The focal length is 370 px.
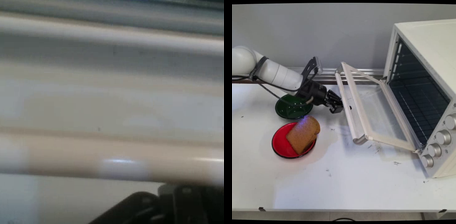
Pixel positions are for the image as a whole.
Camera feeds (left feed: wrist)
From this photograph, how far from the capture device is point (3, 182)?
292mm

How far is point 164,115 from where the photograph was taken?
1.144 feet

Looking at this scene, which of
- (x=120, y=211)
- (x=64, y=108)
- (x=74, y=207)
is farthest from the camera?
(x=64, y=108)

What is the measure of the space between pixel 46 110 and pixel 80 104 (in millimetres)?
31

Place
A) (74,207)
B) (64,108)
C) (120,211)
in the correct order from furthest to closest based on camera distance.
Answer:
(64,108) → (74,207) → (120,211)

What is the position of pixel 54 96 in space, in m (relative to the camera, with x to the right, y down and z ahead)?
(-0.054, -0.014, 0.349)

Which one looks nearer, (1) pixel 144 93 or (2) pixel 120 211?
(2) pixel 120 211

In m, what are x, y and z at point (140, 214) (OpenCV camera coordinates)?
(0.010, 0.034, 0.124)

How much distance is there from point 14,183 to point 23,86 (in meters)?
0.100

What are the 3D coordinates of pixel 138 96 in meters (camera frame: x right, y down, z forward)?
(0.026, -0.015, 0.360)

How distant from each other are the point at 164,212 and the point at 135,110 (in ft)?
0.731

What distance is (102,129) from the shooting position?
33.2cm

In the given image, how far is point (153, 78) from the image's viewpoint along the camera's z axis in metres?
0.377

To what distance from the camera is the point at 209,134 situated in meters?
0.340

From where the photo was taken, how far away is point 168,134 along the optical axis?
1.102 feet

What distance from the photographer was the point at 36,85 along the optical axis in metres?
0.354

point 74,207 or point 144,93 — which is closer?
point 74,207

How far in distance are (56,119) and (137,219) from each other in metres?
0.220

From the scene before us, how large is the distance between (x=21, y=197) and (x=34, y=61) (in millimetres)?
144

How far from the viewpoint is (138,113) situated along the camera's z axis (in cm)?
34.7

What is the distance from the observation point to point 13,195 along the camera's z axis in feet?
0.938

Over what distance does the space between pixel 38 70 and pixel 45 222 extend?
0.153 meters
